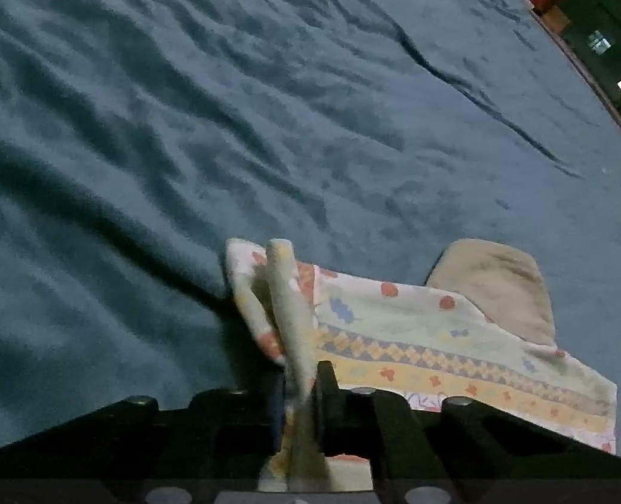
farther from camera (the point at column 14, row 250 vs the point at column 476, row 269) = point at column 476, row 269
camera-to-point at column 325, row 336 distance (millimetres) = 184
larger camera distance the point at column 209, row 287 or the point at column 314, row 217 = point at column 314, row 217
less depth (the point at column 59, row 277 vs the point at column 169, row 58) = point at column 59, row 277
